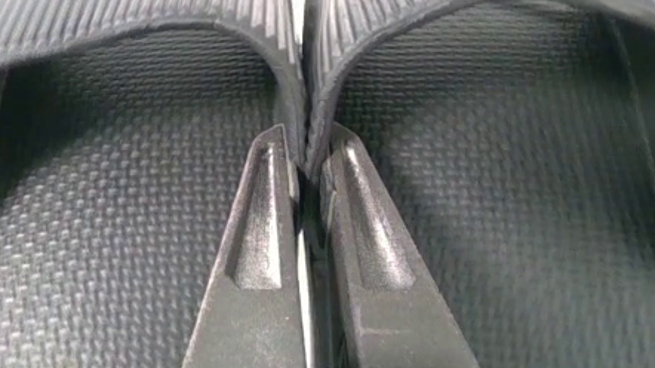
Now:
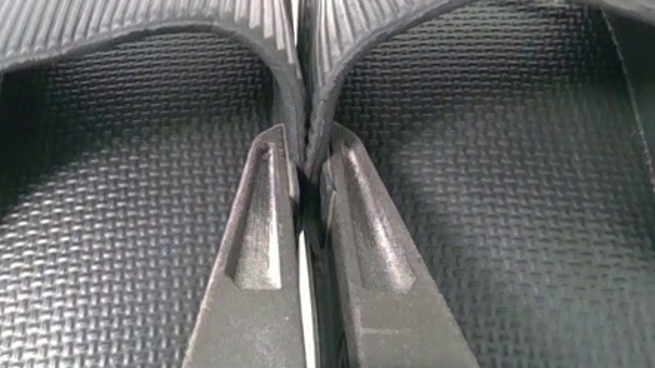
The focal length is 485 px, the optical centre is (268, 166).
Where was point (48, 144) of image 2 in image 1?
moved
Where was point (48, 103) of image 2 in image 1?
moved
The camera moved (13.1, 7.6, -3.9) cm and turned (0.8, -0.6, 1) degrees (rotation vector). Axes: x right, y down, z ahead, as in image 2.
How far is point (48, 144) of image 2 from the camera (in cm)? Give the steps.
Match in image 1: it moved, so can't triangulate
Estimated depth ~ 12.8 cm
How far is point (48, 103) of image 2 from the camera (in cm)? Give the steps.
Match in image 1: it moved, so can't triangulate
Estimated depth ~ 13.0 cm
